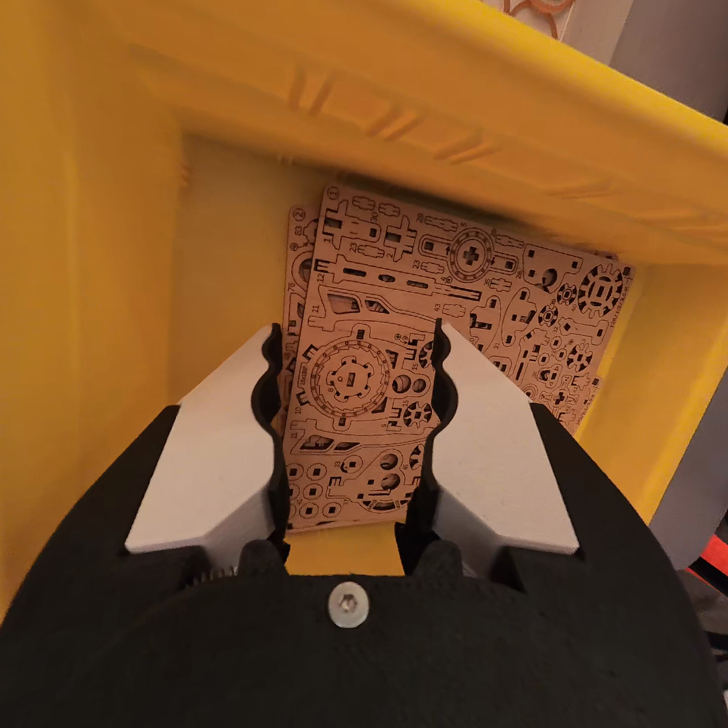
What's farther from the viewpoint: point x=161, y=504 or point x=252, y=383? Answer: point x=252, y=383
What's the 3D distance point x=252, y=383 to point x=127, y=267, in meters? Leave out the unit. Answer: 0.050
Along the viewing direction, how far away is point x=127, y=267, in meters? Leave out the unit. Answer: 0.102
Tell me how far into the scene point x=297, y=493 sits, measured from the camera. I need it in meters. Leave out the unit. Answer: 0.186
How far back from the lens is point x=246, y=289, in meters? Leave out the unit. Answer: 0.158
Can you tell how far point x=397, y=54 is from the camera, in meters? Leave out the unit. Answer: 0.066
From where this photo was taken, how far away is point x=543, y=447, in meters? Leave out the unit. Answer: 0.080
